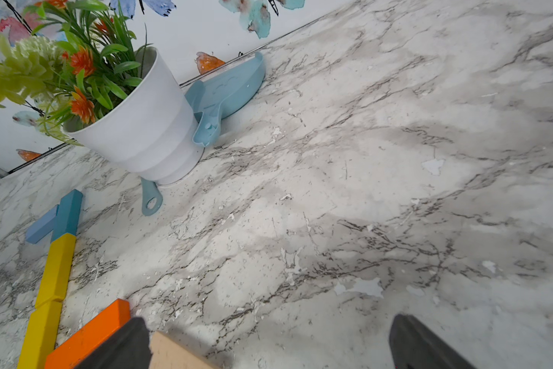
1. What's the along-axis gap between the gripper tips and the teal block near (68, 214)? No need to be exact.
Roughly 26 centimeters ahead of the tips.
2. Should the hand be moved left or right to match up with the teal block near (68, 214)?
The teal block near (68, 214)? left.
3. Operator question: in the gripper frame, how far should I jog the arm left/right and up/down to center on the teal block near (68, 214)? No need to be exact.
Shift 30 centimeters to the left and 12 centimeters down.
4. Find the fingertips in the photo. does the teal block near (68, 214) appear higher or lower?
The teal block near (68, 214) is higher in the photo.
